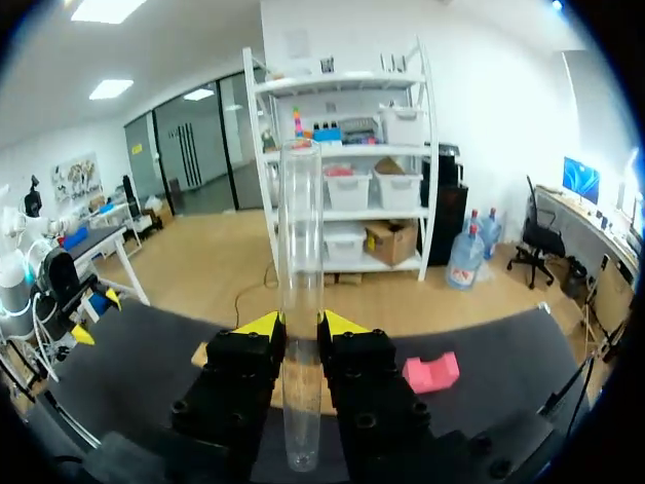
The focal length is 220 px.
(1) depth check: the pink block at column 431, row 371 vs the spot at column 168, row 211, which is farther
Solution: The spot at column 168, row 211, by depth.
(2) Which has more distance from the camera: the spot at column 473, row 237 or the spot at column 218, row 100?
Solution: That would be the spot at column 218, row 100.
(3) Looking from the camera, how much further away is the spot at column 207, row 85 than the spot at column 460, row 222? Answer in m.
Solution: by 0.90 meters
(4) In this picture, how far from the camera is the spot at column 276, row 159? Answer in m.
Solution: The depth is 1.30 meters.
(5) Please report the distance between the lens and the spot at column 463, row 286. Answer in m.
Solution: Its depth is about 1.39 meters.
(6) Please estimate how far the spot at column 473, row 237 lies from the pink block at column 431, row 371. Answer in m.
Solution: Around 1.41 meters.
